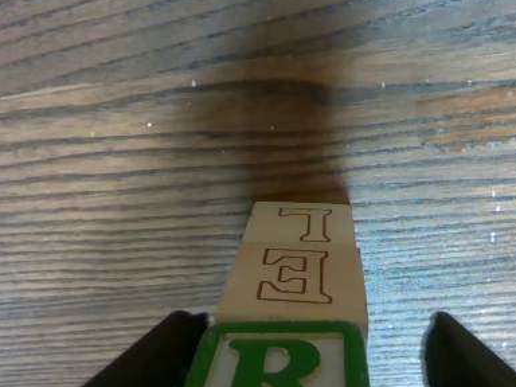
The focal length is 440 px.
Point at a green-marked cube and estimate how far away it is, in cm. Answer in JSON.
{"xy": [280, 371], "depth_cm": 7.1}
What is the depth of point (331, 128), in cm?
13.0
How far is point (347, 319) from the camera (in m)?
0.08
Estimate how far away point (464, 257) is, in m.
0.14
